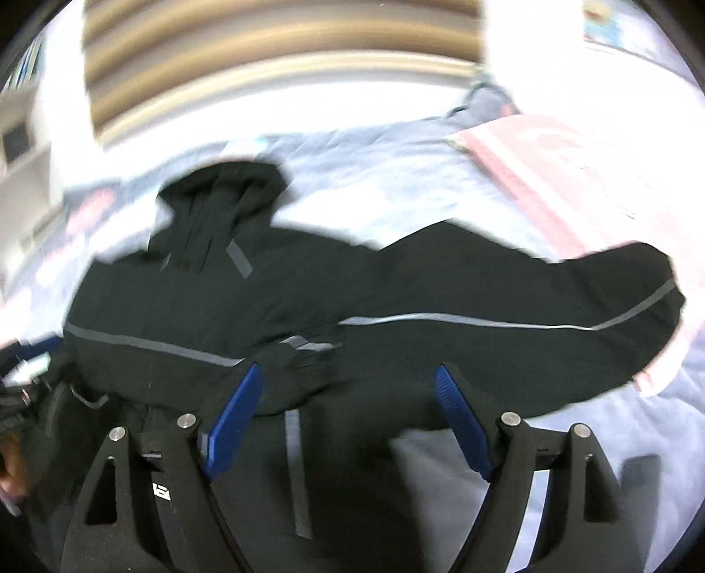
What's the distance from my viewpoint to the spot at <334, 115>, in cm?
71.4 cm.

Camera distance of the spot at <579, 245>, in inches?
11.5 in.

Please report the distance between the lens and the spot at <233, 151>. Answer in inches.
25.6 in.

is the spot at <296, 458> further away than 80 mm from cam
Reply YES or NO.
YES.

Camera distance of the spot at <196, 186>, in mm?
447 mm.

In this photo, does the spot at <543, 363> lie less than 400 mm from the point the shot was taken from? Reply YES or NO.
YES.

